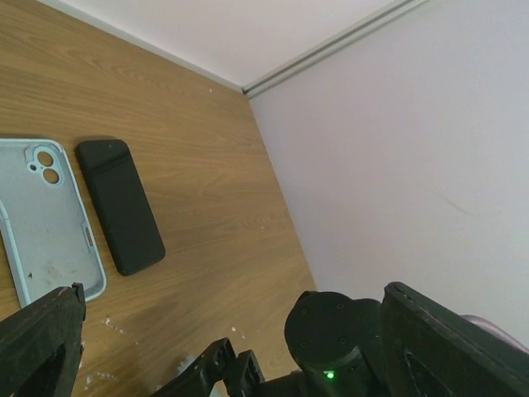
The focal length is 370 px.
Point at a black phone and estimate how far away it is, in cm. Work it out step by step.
Position in the image: (109, 169)
Edges: (98, 139), (144, 268)
Size in the image = √((144 − 98)² + (268 − 139)²) = 137 px
Physical size ≈ 14.6 cm
Depth = focal length × physical size ÷ size in the image = 370 × 14.6 ÷ 137 = 39.4 cm
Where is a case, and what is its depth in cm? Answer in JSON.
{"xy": [51, 246], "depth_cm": 31.2}
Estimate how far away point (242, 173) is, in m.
0.69
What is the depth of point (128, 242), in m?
0.38
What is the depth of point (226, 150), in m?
0.67
